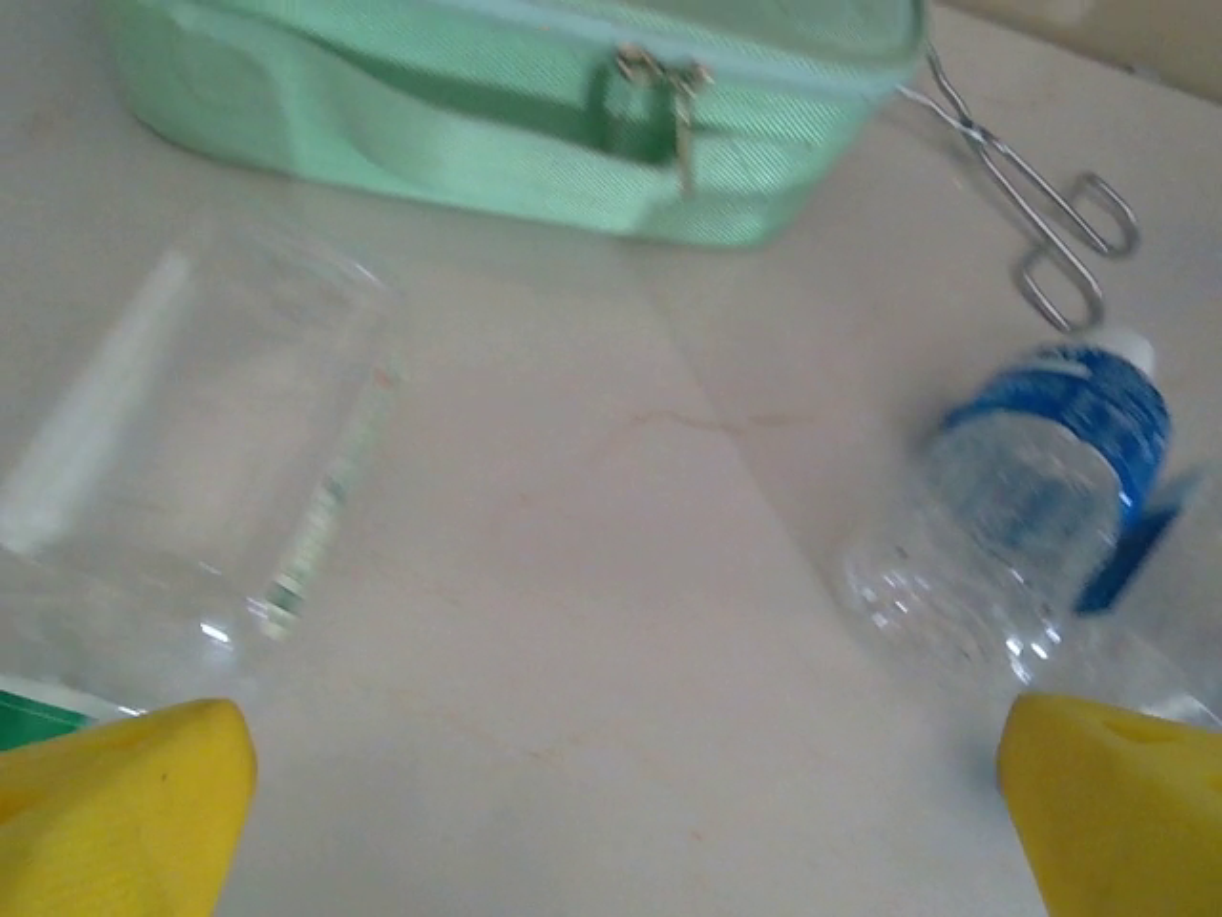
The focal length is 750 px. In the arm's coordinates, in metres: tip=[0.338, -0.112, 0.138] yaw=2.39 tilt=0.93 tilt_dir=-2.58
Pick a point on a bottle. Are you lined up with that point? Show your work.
Bottle: pixel (1020, 495)
Going straight down, the gripper lands at: (474, 777)
Error right in the image ~ 0.147 m
Error up in the image ~ 0.076 m
Image right, in the arm's axes = (cos(yaw), sin(yaw)) = (cos(2.39), sin(2.39)) = (-0.731, 0.683)
Image up, in the arm's axes = (-sin(yaw), cos(yaw)) = (-0.683, -0.731)
Move = error right * image right + error up * image up = 0.147 * (-0.731, 0.683) + 0.076 * (-0.683, -0.731) = (-0.159, 0.045) m
Goal = tip + move = (0.338, -0.112) + (-0.159, 0.045) = (0.179, -0.067) m
Distance to move = sqrt((-0.159)**2 + 0.045**2) = 0.165 m
Lined up (within 0.02 m)? 0.165 >= 0.02, so no
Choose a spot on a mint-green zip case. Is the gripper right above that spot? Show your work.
Mint-green zip case: pixel (652, 119)
Going straight down, the gripper lands at: (474, 777)
Error right in the image ~ 0.029 m
Error up in the image ~ 0.177 m
Image right, in the arm's axes = (cos(yaw), sin(yaw)) = (cos(2.39), sin(2.39)) = (-0.731, 0.683)
Image up, in the arm's axes = (-sin(yaw), cos(yaw)) = (-0.683, -0.731)
Move = error right * image right + error up * image up = 0.029 * (-0.731, 0.683) + 0.177 * (-0.683, -0.731) = (-0.142, -0.110) m
Goal = tip + move = (0.338, -0.112) + (-0.142, -0.110) = (0.196, -0.222) m
Distance to move = sqrt((-0.142)**2 + (-0.110)**2) = 0.180 m
Lined up (within 0.02 m)? 0.180 >= 0.02, so no
